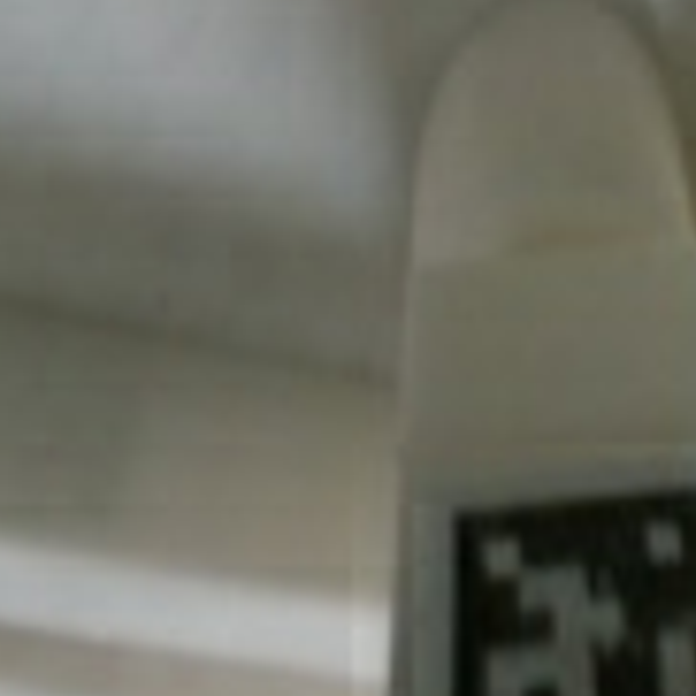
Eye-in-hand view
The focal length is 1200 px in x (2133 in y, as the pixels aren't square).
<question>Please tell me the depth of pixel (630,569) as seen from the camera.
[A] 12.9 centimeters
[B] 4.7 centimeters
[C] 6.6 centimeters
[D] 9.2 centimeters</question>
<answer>[D] 9.2 centimeters</answer>
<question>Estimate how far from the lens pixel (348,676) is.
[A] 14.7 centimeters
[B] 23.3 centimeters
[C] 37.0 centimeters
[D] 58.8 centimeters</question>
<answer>[A] 14.7 centimeters</answer>
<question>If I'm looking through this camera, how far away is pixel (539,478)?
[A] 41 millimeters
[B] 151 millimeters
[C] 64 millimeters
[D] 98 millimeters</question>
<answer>[D] 98 millimeters</answer>
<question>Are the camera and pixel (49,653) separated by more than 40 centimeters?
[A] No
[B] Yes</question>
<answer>[A] No</answer>
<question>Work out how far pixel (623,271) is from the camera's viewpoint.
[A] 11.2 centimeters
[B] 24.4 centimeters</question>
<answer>[A] 11.2 centimeters</answer>
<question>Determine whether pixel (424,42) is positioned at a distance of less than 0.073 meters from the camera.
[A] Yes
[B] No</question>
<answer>[B] No</answer>
